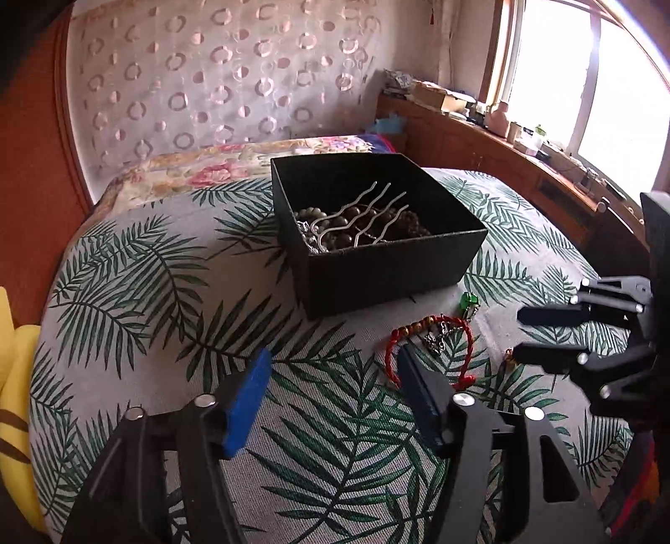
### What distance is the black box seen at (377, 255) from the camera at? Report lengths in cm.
Approx. 13.2 centimetres.

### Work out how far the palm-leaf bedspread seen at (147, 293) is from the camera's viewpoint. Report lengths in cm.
Approx. 15.9 centimetres.

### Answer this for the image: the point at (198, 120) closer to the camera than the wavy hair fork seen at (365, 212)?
Nope.

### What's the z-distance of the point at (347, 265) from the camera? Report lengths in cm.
Approx. 12.9 centimetres.

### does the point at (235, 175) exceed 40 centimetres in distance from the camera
Yep.

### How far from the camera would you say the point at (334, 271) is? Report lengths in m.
Approx. 0.129 metres.

